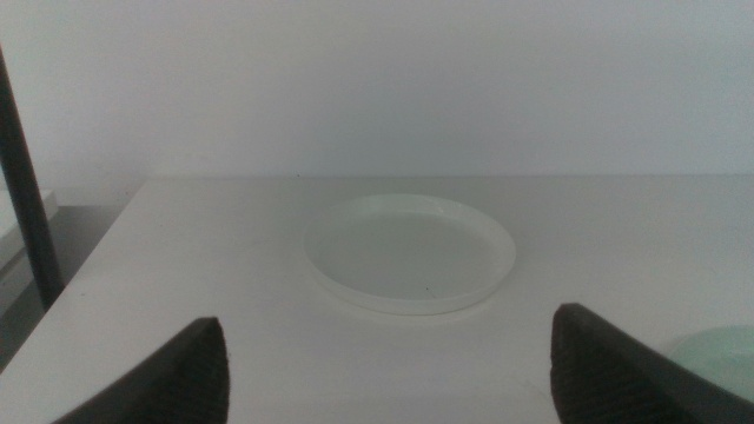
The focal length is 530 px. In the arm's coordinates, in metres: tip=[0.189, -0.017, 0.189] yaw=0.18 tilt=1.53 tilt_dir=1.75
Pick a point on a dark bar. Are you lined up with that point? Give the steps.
Dark bar: pixel (14, 151)
Spot straight below the gripper: below the picture
Gap right in the picture ≈ -0.257 m
Gap up in the picture ≈ 0.271 m
Picture right, in the arm's axes = (cos(yaw), sin(yaw)) = (cos(0.18), sin(0.18)) = (0.984, 0.179)
Picture up, in the arm's axes = (-sin(yaw), cos(yaw)) = (-0.179, 0.984)
Move = gap right × picture right + gap up × picture up = -0.257 × (0.984, 0.179) + 0.271 × (-0.179, 0.984) = (-0.301, 0.221) m
New position = tip + move = (0.189, -0.017) + (-0.301, 0.221) = (-0.112, 0.204) m
Length of the move = √((-0.301)² + 0.221²) = 0.373 m
Lined up (within 0.02 m)? 0.373 ≥ 0.02, so no
